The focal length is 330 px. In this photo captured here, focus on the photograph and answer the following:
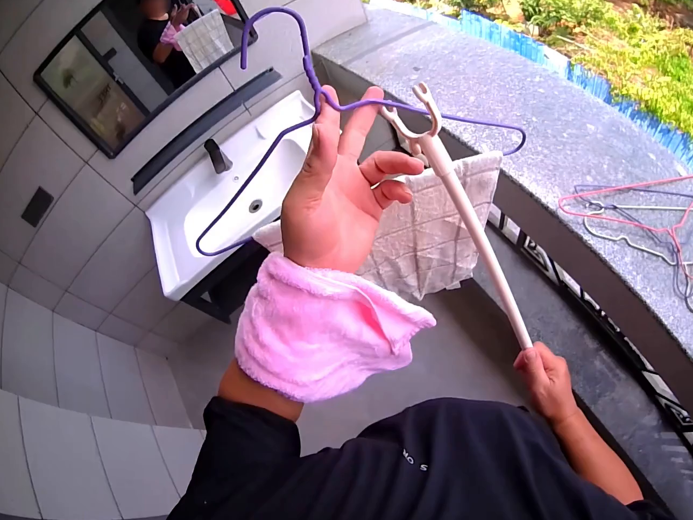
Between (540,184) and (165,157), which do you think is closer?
(540,184)

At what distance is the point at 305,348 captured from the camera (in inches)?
11.95

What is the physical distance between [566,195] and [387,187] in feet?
1.519

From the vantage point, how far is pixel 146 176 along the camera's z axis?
1066mm

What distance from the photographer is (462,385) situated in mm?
1440

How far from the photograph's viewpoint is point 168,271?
104.7 centimetres

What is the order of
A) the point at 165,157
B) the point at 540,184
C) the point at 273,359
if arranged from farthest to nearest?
the point at 165,157, the point at 540,184, the point at 273,359

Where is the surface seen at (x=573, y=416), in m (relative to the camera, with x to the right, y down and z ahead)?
(0.312, 0.223, 0.346)

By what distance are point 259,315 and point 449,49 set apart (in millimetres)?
969

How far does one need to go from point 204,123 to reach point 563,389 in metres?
1.286

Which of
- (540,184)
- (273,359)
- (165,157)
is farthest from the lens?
(165,157)

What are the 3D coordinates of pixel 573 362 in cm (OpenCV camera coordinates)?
(82.1, 38.1, 96.2)

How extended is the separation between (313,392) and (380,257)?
256 mm

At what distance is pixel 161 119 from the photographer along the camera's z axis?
3.210 ft

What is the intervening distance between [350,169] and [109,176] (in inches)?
45.72

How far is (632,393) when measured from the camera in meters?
0.808

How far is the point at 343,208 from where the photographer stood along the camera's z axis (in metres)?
0.287

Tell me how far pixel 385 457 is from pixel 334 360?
0.119 m

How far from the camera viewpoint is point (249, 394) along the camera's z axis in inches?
13.14

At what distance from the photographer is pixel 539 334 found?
3.491ft

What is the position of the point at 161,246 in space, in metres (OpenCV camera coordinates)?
(-0.708, -0.053, 1.119)
